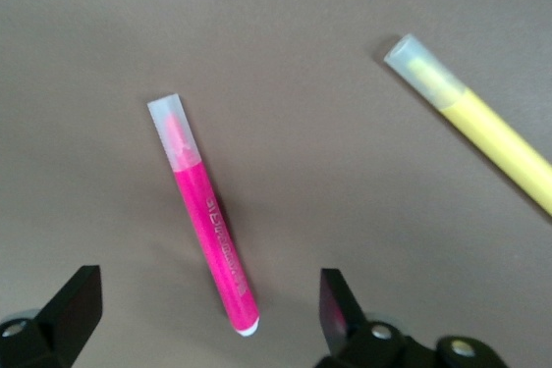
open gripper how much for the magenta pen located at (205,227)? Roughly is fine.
15mm.
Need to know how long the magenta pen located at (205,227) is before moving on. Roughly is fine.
130mm.
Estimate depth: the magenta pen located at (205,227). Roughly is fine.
185mm.
